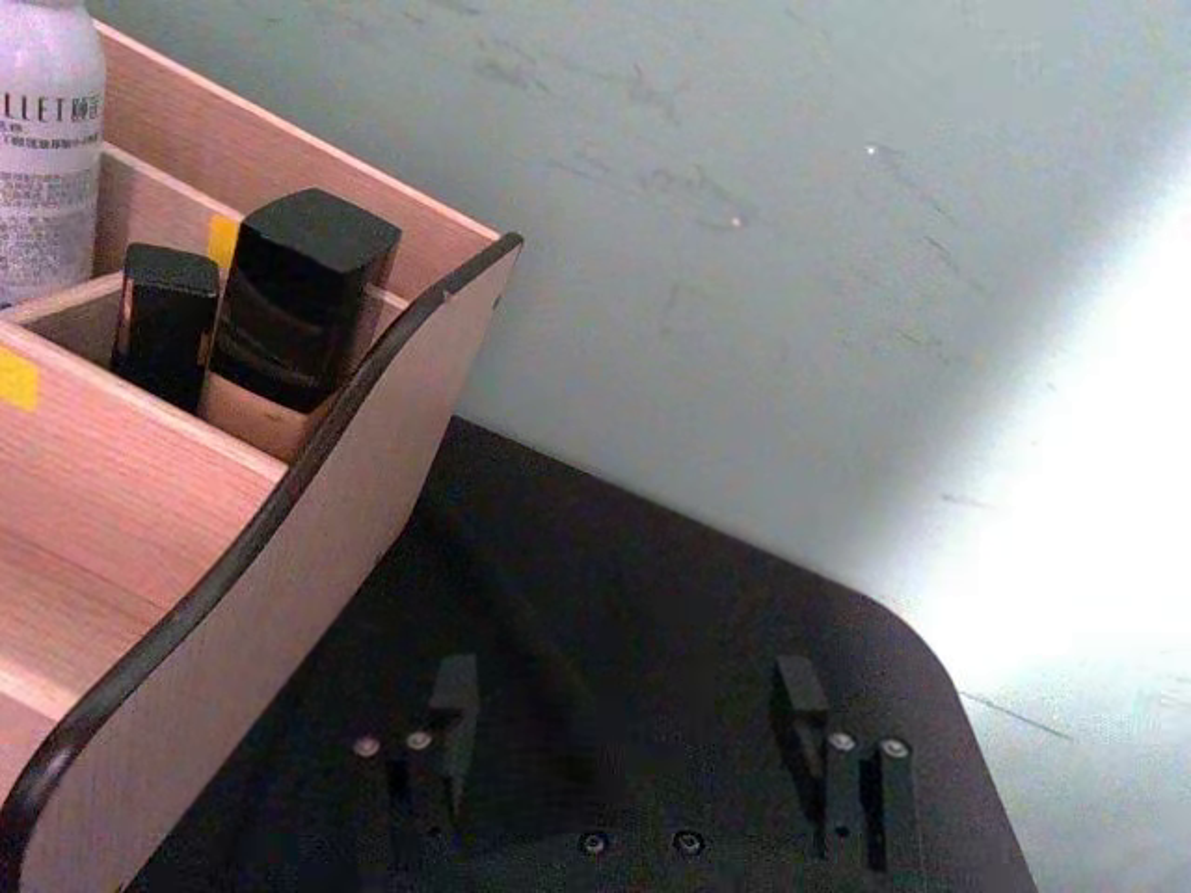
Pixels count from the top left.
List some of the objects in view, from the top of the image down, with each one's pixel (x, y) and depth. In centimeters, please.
- black capped foundation bottle: [304, 263], 15.8 cm
- wooden organizer shelf: [162, 577], 18.3 cm

